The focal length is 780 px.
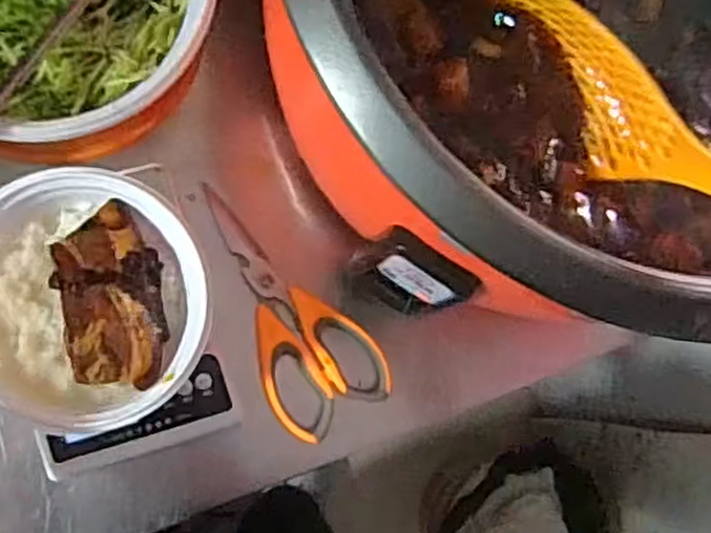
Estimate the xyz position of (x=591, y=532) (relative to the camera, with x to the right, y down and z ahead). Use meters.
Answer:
(0.399, 0.457, 1.331)

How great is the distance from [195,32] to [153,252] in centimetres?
15.5

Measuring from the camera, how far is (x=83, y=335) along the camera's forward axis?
0.494m

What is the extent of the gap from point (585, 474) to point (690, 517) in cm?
16.6

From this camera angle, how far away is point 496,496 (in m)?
1.335

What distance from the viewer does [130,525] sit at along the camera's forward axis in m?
0.572

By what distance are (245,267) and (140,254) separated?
117 mm

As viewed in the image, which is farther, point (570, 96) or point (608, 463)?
point (608, 463)

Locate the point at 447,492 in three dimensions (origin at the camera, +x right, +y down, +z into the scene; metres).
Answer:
(0.156, 0.391, 1.323)

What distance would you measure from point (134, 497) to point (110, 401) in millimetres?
115

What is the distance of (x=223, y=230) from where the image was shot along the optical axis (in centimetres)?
61.2

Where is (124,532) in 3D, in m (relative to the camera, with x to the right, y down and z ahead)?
(-0.178, 0.206, 0.571)

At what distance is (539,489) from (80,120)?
108.0 cm

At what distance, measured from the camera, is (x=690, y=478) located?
120.6cm

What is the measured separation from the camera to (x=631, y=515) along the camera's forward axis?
129.0cm

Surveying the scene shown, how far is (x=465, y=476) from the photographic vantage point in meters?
1.324

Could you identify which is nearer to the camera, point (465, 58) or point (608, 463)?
point (465, 58)

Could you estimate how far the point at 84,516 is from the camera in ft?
1.856

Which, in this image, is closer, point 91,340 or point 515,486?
point 91,340

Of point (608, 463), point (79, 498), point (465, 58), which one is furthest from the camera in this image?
point (608, 463)

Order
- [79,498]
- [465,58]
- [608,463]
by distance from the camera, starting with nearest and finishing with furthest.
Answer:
[465,58] < [79,498] < [608,463]

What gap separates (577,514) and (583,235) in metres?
1.002

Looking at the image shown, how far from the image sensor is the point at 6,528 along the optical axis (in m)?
0.556
